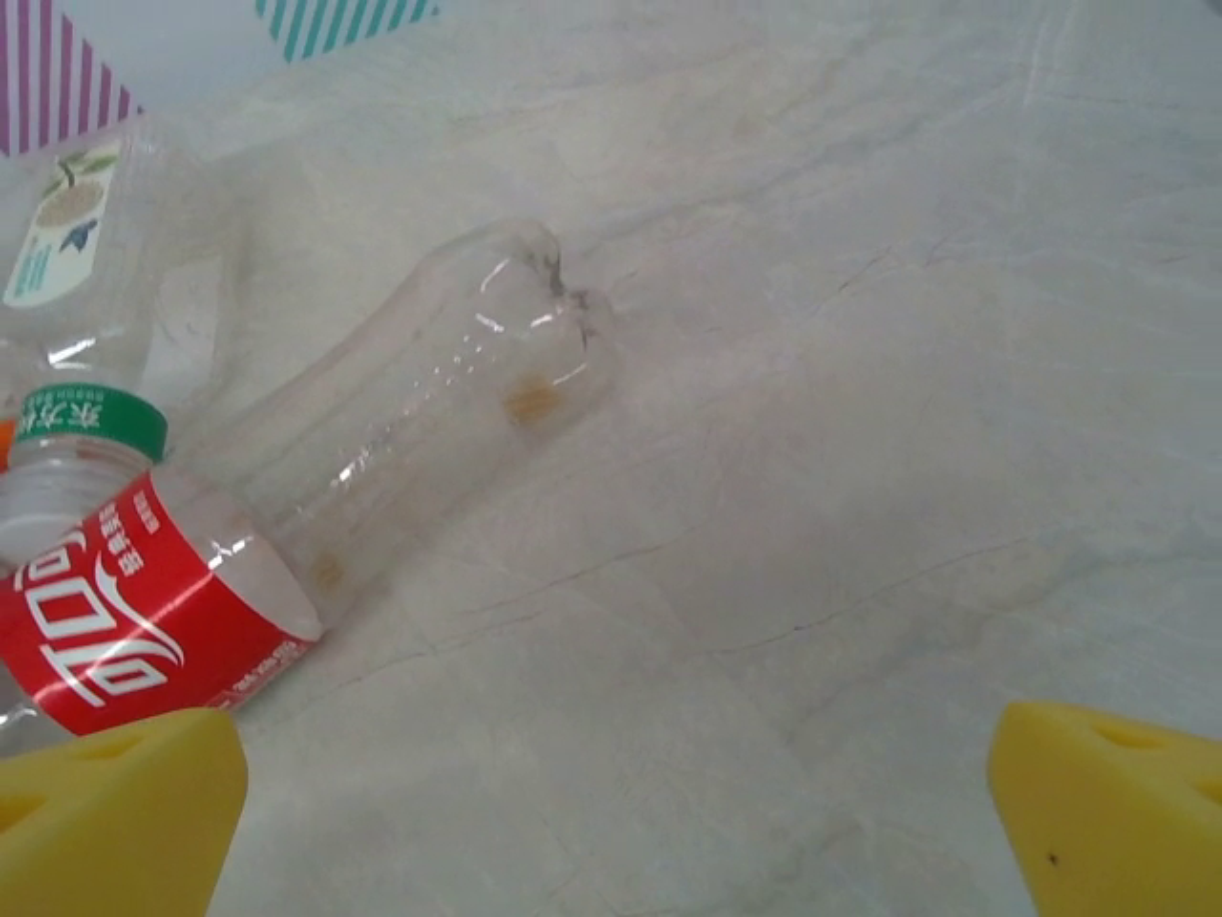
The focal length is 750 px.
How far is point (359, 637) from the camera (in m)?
0.21
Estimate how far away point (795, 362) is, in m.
0.23
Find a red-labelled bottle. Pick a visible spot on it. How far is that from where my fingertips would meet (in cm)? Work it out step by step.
Where the fingertips would meet: pixel (614, 744), depth ≈ 9.3 cm
Red-labelled bottle: pixel (153, 621), depth ≈ 16.7 cm
Ahead = object depth - fingertip depth = 16.7 - 9.3 = 7.4 cm
Right of the fingertips ≈ -10.2 cm
Down from the fingertips ≈ 0.1 cm
Total distance = √(ahead² + right² + down²) = √(7.4² + (-10.2)² + 0.1²) = 12.6 cm
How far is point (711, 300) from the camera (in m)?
0.25
